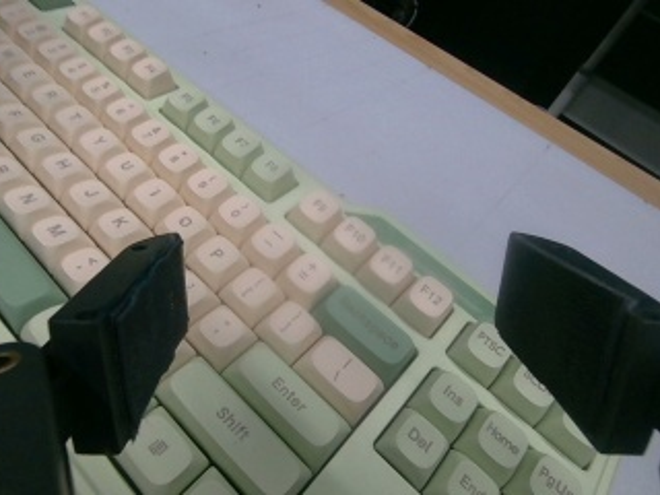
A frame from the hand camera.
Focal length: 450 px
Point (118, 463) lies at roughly 12.0 centimetres from the camera.
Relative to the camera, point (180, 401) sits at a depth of 12.7 centimetres.
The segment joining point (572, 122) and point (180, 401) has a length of 164.8 centimetres.
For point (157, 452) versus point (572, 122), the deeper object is point (572, 122).
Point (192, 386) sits 13.0 centimetres from the camera.
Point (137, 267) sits 8.1 centimetres from the camera.
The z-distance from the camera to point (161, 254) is 8.7 centimetres.
